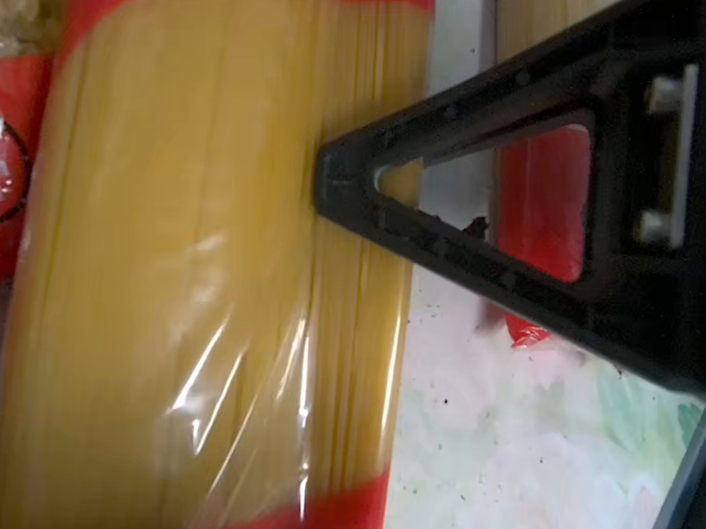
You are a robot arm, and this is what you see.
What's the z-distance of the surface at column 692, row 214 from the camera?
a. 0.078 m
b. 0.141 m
a
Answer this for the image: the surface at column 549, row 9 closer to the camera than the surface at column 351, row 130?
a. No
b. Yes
a
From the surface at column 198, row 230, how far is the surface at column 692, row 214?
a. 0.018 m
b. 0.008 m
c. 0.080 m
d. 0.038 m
c
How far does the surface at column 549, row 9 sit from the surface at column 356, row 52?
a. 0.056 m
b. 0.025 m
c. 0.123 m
c
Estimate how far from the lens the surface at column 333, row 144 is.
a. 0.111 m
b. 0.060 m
a
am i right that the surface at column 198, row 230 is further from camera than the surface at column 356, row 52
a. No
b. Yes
a
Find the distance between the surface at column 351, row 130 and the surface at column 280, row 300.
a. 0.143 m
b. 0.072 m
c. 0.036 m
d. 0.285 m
c
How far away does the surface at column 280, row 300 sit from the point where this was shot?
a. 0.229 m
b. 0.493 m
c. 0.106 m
c
